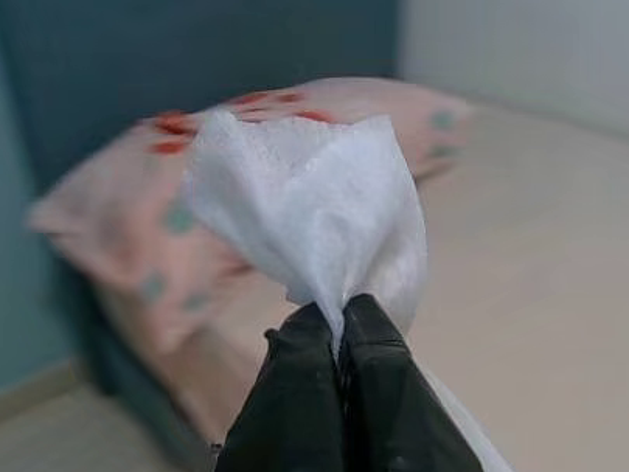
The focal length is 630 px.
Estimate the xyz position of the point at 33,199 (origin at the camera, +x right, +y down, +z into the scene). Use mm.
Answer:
(-482, -62, 1046)

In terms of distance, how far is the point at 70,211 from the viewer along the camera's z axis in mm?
881

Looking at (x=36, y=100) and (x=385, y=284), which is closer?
(x=385, y=284)

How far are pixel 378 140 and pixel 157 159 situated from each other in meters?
0.741

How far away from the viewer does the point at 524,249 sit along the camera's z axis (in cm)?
85.3

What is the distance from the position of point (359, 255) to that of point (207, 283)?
655mm

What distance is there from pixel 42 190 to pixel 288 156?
963mm

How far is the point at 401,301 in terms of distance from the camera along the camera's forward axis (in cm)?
11.4

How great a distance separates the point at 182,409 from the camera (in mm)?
813

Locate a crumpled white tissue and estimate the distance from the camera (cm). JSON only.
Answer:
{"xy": [306, 205], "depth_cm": 10.7}

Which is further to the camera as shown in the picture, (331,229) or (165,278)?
(165,278)

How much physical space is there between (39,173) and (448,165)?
65.6cm

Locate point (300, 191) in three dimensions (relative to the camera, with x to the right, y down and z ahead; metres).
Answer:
(-0.003, -0.008, 0.109)

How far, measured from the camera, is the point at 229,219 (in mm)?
116

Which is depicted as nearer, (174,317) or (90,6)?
(174,317)

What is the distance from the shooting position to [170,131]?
0.890 m

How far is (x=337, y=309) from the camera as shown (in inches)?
3.83

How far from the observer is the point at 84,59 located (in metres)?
0.935
